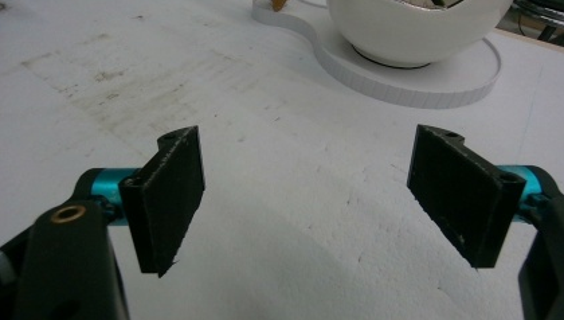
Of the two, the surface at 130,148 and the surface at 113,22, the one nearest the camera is the surface at 130,148.
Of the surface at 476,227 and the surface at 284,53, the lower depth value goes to the surface at 476,227.
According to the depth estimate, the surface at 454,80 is 0.23 m from the camera.
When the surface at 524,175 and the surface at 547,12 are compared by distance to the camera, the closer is the surface at 524,175.
